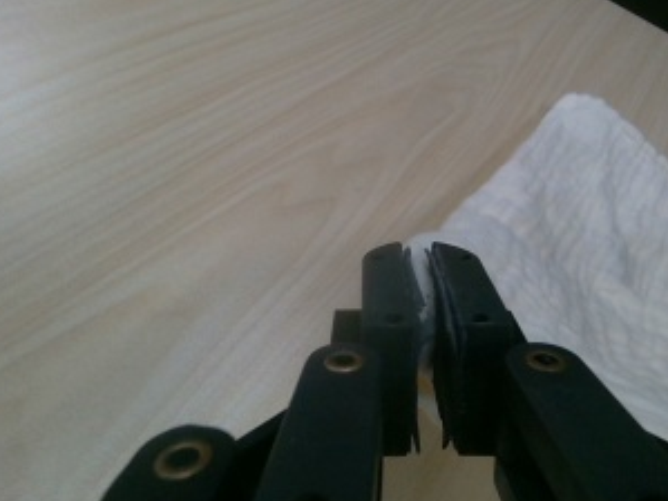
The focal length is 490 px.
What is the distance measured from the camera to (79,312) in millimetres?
167

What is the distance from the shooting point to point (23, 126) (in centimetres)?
20.9

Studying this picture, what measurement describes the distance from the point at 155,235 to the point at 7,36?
0.14 m

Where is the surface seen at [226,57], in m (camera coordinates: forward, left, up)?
(0.266, 0.057, 0.104)

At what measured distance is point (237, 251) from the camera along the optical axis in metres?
0.19

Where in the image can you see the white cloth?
[613,262]

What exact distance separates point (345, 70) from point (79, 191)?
6.30 inches

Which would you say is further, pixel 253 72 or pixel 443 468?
pixel 253 72

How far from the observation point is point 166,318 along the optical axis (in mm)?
171

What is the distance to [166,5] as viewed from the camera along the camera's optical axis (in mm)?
283

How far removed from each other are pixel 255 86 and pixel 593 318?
0.20m

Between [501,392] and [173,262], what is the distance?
14.2 centimetres

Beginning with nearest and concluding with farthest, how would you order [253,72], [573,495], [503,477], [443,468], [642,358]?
[573,495] → [503,477] → [443,468] → [642,358] → [253,72]

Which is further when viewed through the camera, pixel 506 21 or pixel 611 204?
pixel 506 21

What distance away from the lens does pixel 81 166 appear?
203 millimetres

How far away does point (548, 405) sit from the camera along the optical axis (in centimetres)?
5.9

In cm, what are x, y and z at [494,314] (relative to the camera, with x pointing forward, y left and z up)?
(7.7, -2.6, -1.0)

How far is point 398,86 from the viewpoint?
0.29m
